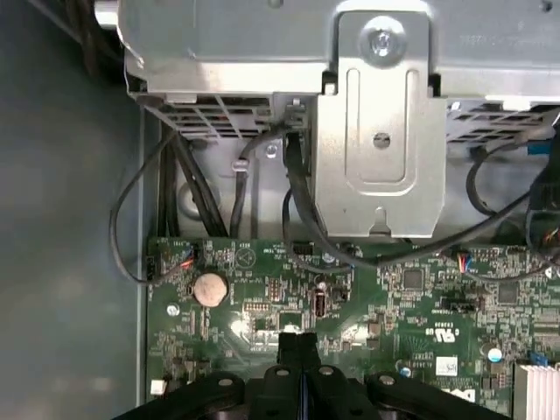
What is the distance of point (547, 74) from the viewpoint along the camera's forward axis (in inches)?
5.11

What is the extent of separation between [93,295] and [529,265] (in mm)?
243

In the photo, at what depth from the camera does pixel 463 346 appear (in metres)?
0.21

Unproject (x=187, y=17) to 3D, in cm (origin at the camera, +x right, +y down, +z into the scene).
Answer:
(-3.4, -7.4, 13.0)

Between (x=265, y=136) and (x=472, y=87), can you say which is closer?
(x=472, y=87)

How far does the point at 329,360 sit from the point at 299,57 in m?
0.17

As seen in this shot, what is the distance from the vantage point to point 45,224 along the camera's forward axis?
120mm

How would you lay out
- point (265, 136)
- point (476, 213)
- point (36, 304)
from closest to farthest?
point (36, 304), point (265, 136), point (476, 213)

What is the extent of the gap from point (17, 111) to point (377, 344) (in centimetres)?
20.8

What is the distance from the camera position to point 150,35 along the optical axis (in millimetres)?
131

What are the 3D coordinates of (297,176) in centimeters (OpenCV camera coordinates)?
(0.8, -1.5, 14.1)

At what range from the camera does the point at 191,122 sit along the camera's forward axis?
179mm

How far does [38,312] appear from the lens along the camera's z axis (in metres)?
0.12

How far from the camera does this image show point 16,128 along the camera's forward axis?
10.5 centimetres

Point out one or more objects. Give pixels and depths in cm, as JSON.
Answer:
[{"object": "metal drive cage", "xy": [375, 130], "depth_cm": 12.9}, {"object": "coin battery", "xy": [210, 289], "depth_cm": 20.6}]

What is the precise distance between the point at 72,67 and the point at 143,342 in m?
0.16

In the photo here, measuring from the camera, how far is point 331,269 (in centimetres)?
21.0

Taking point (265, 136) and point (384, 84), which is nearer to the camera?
point (384, 84)
